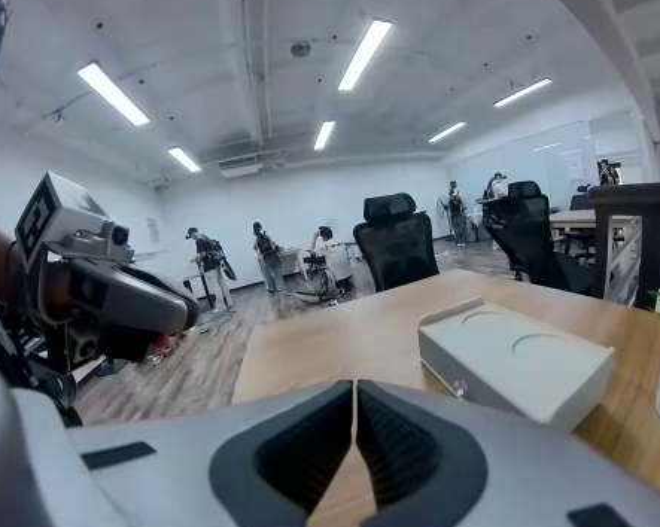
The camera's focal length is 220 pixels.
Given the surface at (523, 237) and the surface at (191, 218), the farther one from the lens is the surface at (191, 218).
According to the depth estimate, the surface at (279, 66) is 267 centimeters from the camera.
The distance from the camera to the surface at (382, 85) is 346 centimeters.
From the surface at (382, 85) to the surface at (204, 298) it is 551 centimeters.
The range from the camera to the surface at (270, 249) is 418 centimeters.
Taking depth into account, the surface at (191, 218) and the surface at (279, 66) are 387 centimeters apart.
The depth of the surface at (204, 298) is 454 centimeters.
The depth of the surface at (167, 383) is 180 centimeters.
